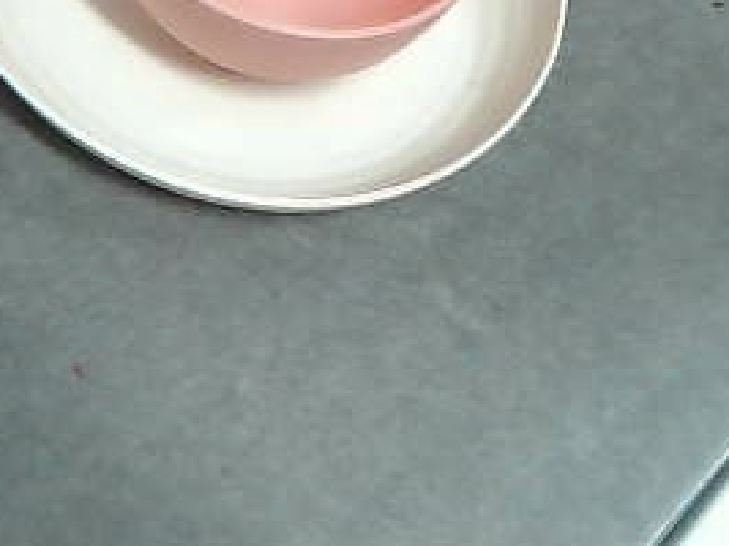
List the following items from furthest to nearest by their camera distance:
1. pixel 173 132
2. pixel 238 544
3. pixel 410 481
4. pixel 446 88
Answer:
pixel 446 88 → pixel 173 132 → pixel 410 481 → pixel 238 544

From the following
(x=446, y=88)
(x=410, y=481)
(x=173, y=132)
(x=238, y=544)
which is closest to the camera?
(x=238, y=544)

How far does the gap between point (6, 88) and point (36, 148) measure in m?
0.02

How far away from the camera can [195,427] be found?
0.34 metres

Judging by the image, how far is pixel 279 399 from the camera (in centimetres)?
34.7

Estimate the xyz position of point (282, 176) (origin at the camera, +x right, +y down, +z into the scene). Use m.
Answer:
(-0.025, -0.029, 0.374)

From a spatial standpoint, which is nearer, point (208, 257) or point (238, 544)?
point (238, 544)

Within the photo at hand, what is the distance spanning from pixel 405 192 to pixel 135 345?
0.09m

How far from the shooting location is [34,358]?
334 millimetres

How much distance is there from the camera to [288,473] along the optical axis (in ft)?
1.11

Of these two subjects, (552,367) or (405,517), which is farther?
(552,367)

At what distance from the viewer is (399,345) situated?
1.200 feet

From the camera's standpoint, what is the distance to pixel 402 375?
362 mm

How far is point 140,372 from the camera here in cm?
34.0

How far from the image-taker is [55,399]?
0.33 meters

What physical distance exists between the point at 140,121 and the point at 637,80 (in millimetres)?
177

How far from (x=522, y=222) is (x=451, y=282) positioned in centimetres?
3.5

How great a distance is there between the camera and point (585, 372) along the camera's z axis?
1.241 feet

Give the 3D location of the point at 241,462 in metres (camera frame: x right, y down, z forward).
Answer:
(-0.034, 0.052, 0.336)

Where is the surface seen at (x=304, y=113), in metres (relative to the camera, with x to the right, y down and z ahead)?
(-0.019, -0.050, 0.392)

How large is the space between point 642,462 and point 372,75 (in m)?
0.15

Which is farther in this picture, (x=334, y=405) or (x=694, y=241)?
(x=694, y=241)

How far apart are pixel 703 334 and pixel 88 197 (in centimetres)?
19.5
